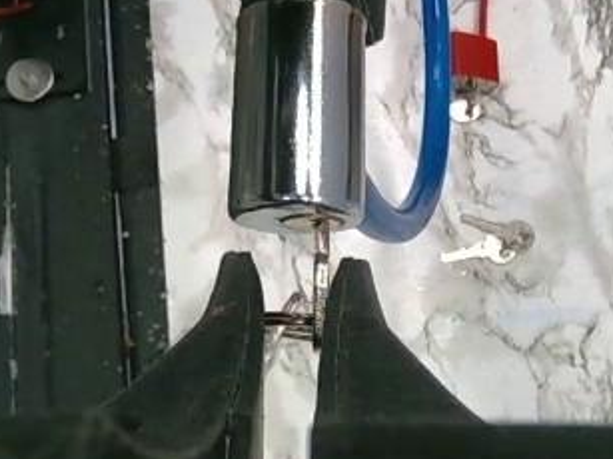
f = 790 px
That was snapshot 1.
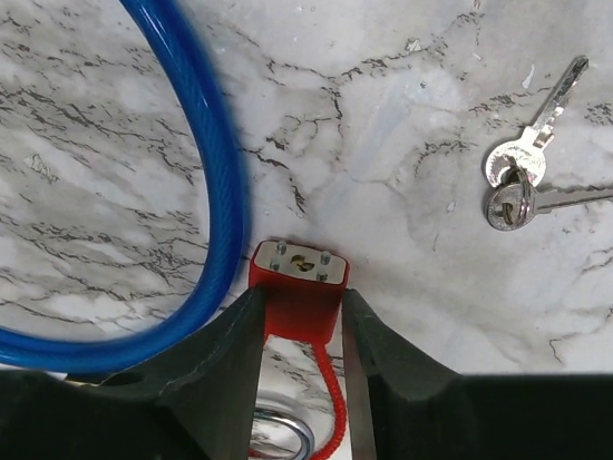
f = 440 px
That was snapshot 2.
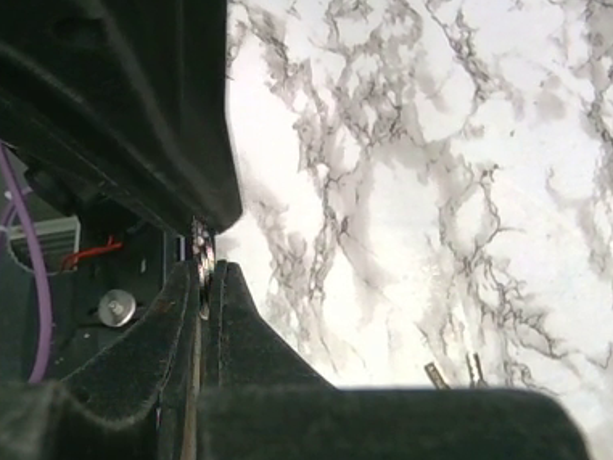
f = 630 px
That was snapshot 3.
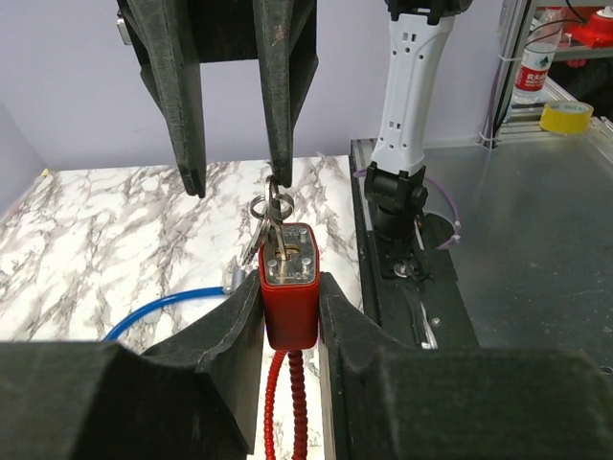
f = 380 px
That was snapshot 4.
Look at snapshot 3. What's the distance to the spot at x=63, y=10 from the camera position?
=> 9.1cm
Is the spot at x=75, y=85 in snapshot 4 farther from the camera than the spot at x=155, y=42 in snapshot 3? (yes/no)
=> Yes
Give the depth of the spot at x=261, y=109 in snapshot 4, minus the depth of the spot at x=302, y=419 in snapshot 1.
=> 73.2cm
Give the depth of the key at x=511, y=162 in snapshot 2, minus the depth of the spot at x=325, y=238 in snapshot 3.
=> -34.6cm
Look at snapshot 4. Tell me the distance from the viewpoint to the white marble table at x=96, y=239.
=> 69.9cm
